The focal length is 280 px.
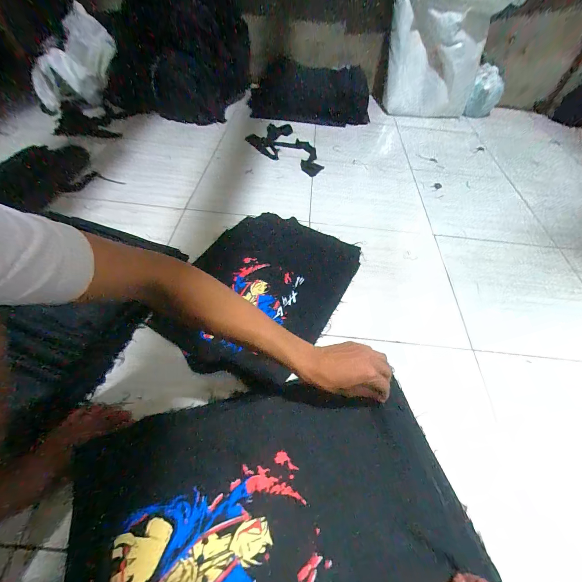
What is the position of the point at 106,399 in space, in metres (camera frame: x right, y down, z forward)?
(-0.356, 0.209, 0.535)

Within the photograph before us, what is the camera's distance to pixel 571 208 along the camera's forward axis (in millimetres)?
1070

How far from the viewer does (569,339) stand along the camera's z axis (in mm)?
685

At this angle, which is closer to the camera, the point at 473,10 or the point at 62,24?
the point at 62,24

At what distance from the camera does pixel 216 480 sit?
51.2 centimetres

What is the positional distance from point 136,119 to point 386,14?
3.717ft

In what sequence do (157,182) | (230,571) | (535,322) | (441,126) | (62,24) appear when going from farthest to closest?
(441,126) → (62,24) → (157,182) → (535,322) → (230,571)

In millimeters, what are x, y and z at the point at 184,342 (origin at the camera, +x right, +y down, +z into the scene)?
(-237, 114, 619)

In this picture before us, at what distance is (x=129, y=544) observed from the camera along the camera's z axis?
34.6cm

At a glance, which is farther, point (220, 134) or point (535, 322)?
point (220, 134)

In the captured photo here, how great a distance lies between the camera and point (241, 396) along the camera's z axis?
559 mm

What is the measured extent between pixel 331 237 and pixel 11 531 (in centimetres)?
88.6

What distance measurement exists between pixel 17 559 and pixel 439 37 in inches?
85.79

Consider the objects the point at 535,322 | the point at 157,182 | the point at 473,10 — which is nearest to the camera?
the point at 535,322

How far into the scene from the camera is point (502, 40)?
4.432ft

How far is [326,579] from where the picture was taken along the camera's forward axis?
34.3 cm

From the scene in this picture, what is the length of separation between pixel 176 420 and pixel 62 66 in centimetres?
137.6

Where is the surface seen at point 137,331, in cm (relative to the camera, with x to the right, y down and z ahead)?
(-34.1, 9.0, 61.5)

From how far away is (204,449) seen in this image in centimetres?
52.9

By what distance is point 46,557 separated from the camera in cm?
41.1

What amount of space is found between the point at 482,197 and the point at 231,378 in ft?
3.73

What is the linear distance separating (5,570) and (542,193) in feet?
5.93

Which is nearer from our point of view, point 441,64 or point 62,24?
point 62,24
